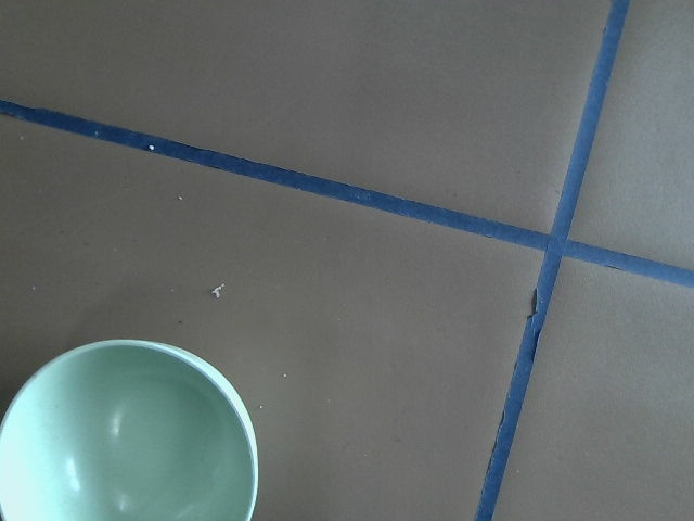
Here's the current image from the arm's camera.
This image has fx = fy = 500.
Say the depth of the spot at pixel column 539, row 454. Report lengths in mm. It's 305 millimetres away.
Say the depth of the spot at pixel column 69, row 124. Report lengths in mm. It's 306 millimetres away.
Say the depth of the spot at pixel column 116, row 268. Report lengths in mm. It's 308 millimetres away.
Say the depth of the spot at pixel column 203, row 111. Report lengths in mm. It's 304 millimetres away.
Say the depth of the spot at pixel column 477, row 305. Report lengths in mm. It's 303 millimetres away.
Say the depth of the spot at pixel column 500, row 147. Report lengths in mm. It's 301 millimetres away.
